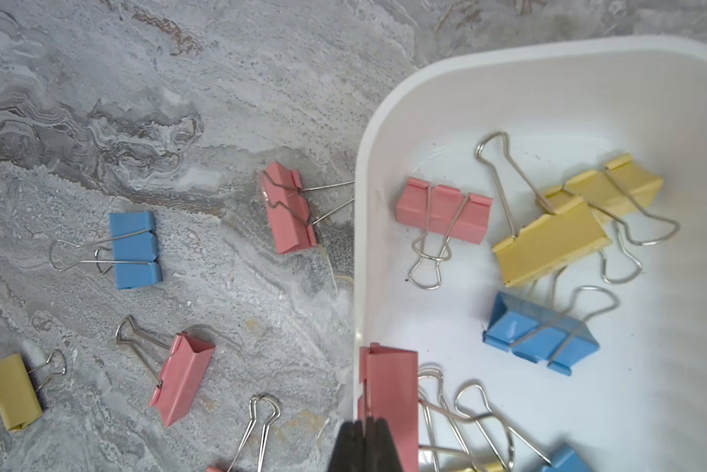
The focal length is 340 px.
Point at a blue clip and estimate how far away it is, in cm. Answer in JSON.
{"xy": [134, 248], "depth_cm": 23.8}
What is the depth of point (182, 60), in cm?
25.0
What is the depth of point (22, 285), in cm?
27.2
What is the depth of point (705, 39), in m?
0.18
